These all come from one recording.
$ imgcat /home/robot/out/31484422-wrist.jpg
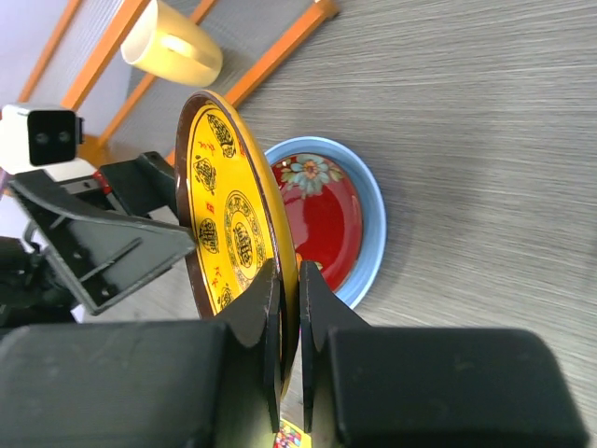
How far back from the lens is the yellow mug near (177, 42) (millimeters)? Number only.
384
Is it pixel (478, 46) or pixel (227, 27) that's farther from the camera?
pixel (227, 27)
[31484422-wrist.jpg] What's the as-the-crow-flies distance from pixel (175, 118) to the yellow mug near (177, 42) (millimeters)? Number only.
176
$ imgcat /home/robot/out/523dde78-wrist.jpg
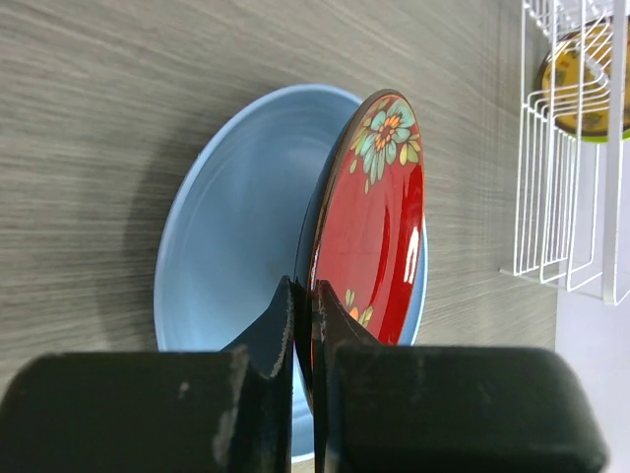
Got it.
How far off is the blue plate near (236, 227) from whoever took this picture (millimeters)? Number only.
195
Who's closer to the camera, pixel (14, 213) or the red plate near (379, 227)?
pixel (14, 213)
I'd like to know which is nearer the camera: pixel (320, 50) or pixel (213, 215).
pixel (213, 215)
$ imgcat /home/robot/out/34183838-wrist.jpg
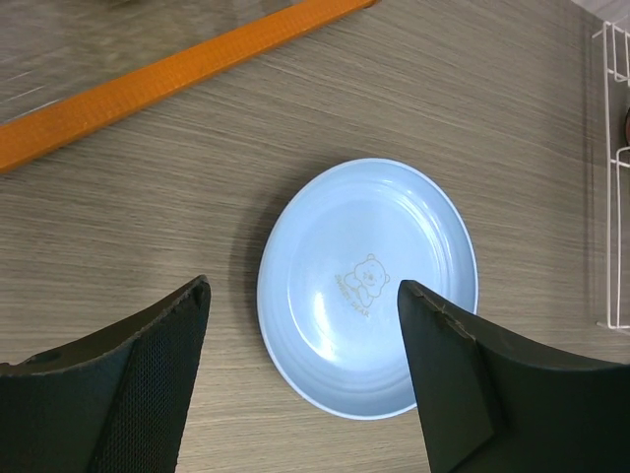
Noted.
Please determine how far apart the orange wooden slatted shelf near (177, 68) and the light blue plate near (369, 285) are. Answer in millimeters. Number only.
209
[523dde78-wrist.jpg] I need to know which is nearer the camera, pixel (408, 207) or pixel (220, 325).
pixel (220, 325)
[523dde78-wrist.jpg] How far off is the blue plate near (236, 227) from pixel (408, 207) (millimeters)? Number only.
101
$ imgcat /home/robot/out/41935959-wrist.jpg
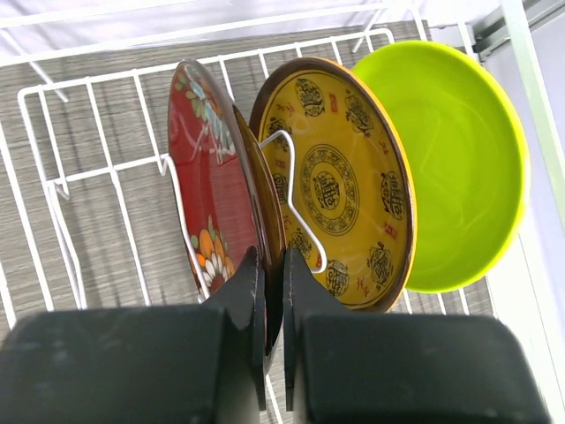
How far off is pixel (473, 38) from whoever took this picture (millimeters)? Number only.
350
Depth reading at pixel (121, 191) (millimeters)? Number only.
247
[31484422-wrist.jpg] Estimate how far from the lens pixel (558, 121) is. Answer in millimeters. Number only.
266
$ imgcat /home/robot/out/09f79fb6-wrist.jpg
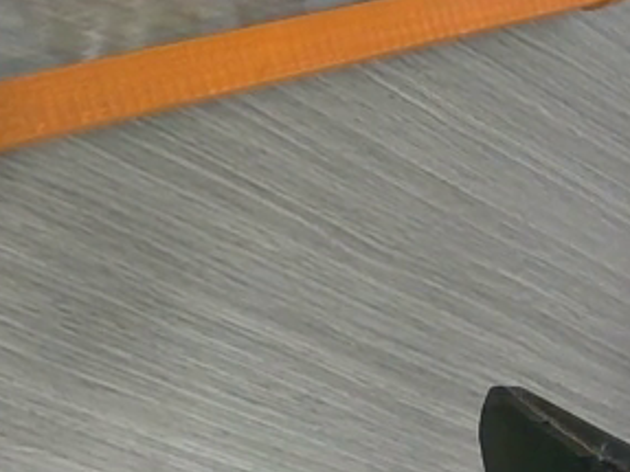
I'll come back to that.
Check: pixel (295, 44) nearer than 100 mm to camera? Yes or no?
No.
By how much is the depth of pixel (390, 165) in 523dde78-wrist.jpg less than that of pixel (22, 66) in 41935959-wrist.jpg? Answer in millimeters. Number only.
34
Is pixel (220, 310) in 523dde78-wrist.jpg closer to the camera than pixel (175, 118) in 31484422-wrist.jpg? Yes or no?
Yes.
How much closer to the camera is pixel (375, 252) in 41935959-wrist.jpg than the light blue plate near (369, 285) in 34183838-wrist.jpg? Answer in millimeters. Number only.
132
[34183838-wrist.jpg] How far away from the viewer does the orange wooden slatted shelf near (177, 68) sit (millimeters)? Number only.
243
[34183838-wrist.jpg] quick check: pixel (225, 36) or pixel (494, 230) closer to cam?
pixel (225, 36)
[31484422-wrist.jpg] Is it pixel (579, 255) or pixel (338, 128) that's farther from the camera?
pixel (338, 128)
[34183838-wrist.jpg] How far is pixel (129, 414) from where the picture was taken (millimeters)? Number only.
81
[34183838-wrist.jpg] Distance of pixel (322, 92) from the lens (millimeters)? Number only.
312
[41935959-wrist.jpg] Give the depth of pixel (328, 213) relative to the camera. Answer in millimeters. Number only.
212
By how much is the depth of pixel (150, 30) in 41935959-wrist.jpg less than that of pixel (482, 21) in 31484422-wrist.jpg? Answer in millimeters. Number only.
67
